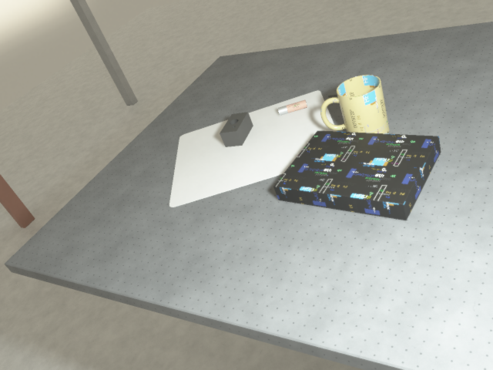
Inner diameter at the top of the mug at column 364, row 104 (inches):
3.0in
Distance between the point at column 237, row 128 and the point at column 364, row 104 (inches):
11.7in
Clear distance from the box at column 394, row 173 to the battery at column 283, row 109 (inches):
6.3in
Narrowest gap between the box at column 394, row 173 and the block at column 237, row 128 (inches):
7.3in
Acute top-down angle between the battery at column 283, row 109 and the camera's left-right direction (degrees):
1 degree
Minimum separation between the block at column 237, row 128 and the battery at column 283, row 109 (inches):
2.5in
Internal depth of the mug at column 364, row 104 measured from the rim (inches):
3.7in
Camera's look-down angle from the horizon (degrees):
34 degrees
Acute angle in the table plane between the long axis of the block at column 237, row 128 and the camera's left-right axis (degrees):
70 degrees
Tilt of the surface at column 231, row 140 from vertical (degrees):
0 degrees
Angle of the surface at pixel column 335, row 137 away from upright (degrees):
90 degrees
